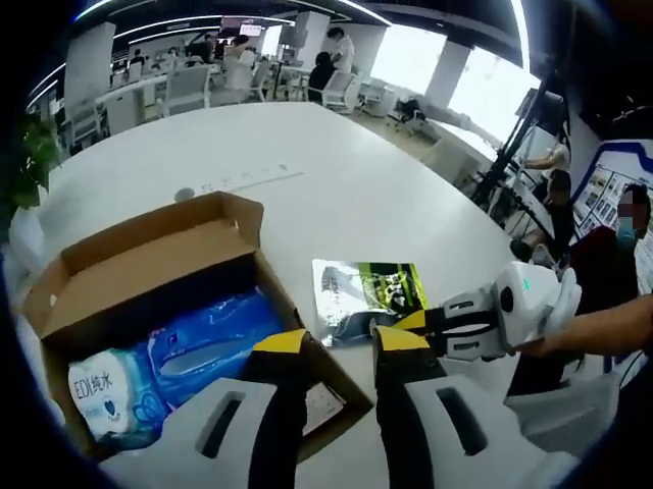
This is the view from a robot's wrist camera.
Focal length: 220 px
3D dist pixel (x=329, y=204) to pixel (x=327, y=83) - 274.9 centimetres.
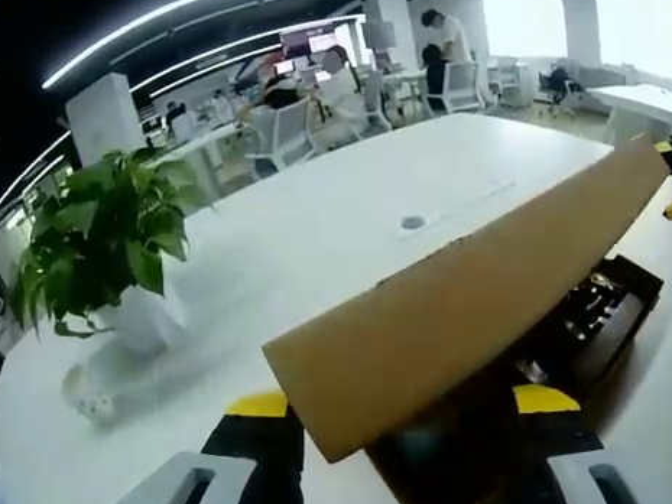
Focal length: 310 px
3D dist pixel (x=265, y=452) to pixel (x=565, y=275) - 12.2 centimetres.
